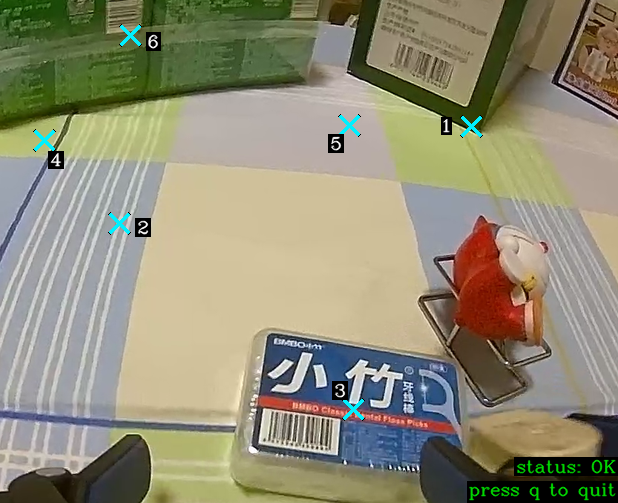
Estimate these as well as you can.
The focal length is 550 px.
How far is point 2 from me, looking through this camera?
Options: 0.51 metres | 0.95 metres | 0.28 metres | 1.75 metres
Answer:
0.28 metres
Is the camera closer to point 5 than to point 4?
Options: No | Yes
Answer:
No
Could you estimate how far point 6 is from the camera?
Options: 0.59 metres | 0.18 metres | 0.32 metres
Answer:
0.32 metres
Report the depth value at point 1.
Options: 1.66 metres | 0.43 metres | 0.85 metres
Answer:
0.43 metres
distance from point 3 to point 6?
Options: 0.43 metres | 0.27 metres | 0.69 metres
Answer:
0.27 metres
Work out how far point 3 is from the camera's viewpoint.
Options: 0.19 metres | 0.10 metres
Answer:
0.19 metres
